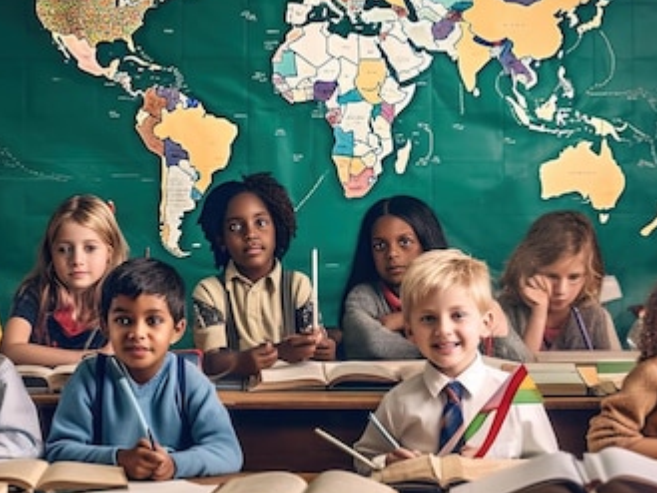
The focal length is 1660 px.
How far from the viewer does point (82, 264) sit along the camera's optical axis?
14.4 ft

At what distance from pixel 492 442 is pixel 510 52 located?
279 centimetres

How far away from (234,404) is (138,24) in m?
2.35

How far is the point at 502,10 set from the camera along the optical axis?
230 inches

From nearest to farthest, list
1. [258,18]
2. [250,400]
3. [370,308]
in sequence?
[250,400]
[370,308]
[258,18]

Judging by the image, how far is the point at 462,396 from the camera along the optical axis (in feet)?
10.9

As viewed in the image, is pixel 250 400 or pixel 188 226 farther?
pixel 188 226

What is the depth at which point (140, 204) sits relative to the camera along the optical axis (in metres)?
5.86

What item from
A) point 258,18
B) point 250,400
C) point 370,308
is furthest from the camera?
point 258,18

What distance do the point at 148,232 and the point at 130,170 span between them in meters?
0.23

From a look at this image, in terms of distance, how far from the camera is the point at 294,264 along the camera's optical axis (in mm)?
5867

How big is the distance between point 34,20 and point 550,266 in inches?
85.4

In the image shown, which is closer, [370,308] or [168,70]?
[370,308]

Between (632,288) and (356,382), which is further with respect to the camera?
(632,288)

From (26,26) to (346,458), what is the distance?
2.55 meters

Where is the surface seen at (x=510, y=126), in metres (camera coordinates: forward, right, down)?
(5.84, 0.63, -0.42)

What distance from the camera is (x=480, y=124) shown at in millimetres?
5838

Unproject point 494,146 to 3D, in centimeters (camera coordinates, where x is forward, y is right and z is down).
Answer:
(584, 58, -35)

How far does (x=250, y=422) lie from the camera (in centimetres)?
388

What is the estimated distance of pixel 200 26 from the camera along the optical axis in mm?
5830

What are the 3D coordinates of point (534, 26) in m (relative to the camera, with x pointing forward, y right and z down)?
(5.84, 0.72, -0.77)

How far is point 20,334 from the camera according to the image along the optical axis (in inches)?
171

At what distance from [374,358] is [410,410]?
113 centimetres
